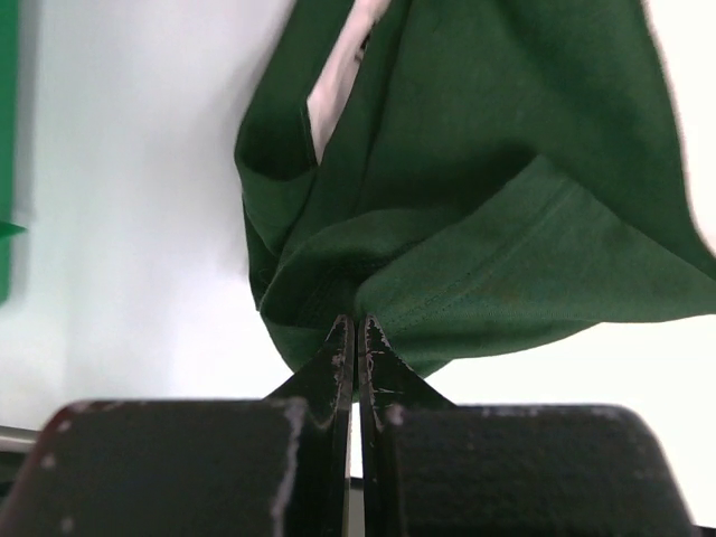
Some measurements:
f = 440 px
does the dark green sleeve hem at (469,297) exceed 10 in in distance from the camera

nope

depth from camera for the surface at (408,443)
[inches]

1.3 in

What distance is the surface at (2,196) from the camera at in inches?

7.9 in

